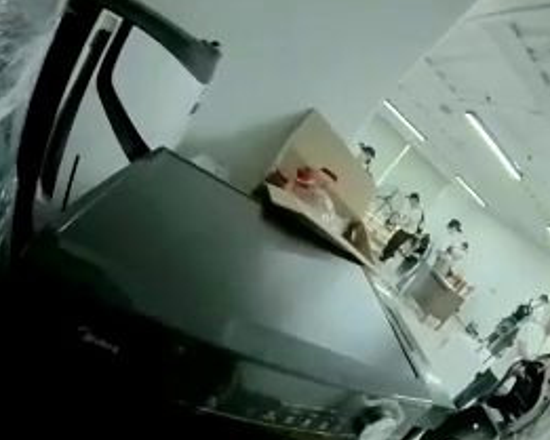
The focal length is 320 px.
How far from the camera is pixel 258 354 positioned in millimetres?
340

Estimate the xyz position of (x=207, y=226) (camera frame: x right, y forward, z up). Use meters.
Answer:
(-0.112, 0.564, -0.009)

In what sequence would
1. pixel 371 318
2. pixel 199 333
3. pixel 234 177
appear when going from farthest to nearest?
pixel 234 177, pixel 371 318, pixel 199 333

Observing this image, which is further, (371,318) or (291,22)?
(291,22)

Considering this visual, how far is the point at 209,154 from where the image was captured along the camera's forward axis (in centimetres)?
161.5

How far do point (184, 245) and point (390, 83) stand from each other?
1.455m

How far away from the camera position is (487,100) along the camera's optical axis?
2.929 meters

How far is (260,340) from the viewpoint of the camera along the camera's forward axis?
36.5cm

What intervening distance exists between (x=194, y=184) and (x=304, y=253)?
266 millimetres

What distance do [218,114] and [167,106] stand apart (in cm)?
46.9

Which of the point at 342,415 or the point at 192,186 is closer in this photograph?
the point at 342,415

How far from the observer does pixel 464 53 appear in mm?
2621

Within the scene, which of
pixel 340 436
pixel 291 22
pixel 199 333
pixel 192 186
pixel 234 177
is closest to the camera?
pixel 199 333

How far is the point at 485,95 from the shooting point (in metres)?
2.899

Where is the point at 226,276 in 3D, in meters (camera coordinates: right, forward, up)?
(-0.068, 0.454, -0.076)

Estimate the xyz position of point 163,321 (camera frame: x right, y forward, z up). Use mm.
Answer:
(-116, 323, -95)

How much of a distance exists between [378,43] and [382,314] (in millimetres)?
1351

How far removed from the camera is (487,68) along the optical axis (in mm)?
2466

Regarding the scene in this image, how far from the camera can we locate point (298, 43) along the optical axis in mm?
1437

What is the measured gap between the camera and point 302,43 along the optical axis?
1.439 m

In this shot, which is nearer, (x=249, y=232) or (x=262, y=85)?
(x=249, y=232)

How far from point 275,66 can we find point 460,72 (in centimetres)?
257.1

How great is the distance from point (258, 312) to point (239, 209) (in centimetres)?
33.6
